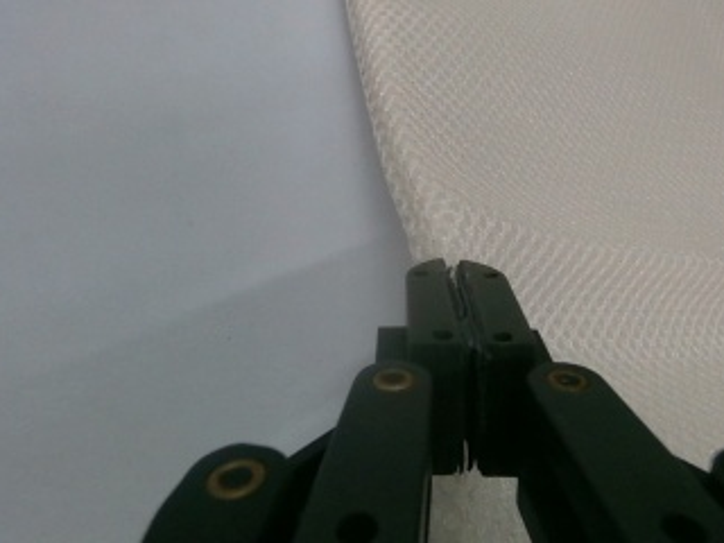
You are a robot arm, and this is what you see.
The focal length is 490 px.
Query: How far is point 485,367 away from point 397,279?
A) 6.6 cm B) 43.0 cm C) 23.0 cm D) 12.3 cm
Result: A
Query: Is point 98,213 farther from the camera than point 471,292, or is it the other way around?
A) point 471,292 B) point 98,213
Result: B
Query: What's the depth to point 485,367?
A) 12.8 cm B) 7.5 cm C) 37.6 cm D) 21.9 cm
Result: B
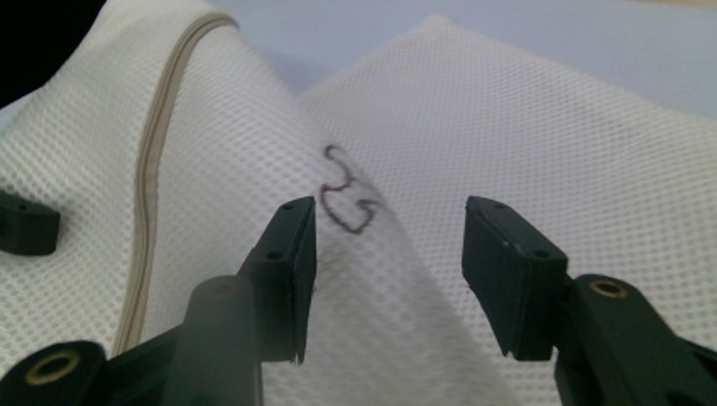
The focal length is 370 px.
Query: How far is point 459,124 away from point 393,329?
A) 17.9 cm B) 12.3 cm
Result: A
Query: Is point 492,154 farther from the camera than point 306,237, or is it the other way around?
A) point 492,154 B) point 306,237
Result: A
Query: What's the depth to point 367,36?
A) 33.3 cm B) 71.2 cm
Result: A
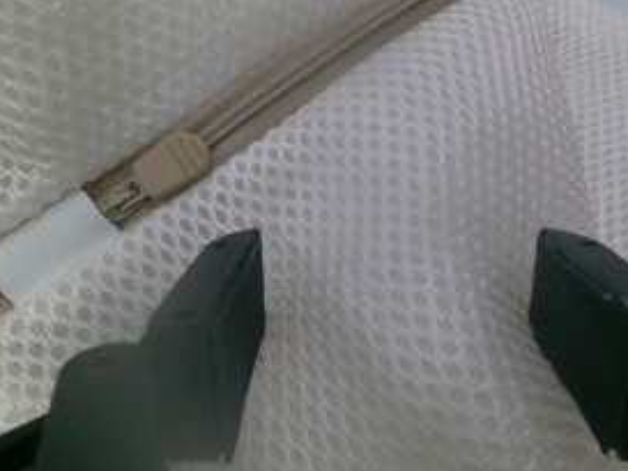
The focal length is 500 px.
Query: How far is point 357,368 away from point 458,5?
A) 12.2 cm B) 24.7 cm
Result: A
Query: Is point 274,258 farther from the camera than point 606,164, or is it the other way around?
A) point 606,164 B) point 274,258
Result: A
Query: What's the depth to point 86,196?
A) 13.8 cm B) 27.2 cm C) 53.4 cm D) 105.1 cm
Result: A
